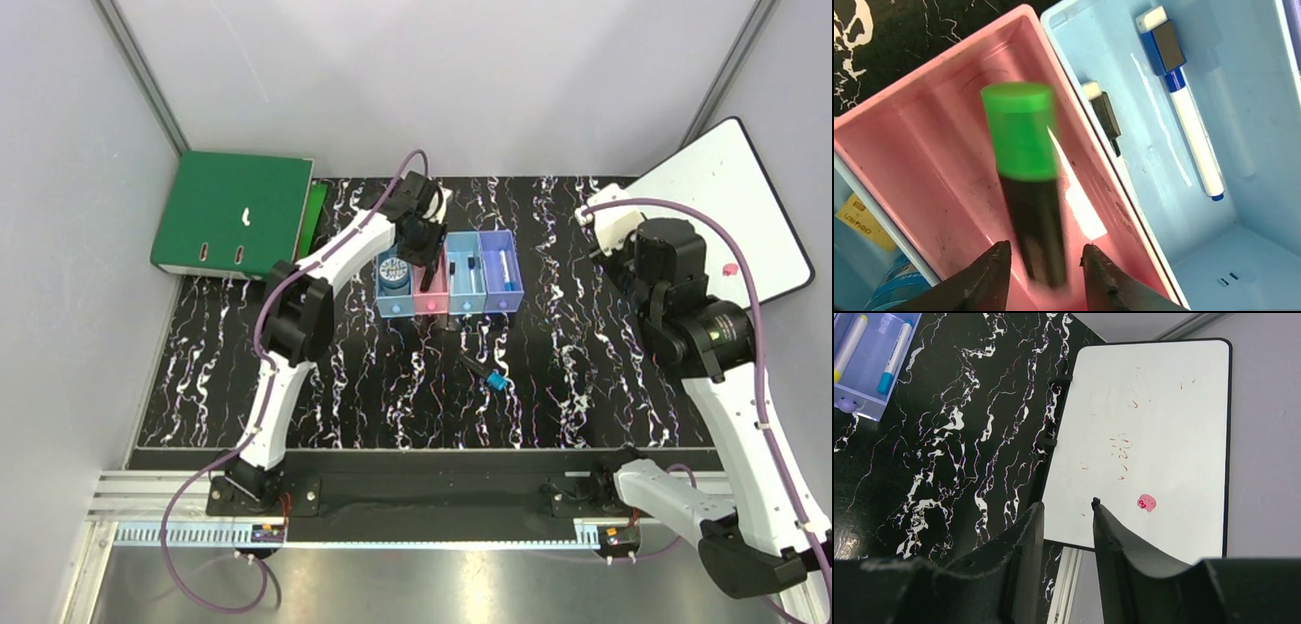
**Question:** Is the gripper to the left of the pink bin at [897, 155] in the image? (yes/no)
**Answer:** No.

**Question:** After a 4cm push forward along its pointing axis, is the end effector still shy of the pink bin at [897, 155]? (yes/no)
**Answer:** No.

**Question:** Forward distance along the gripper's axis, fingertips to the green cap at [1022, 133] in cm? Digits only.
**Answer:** 0.6

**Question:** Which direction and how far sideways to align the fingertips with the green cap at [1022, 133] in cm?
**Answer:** left 0.7

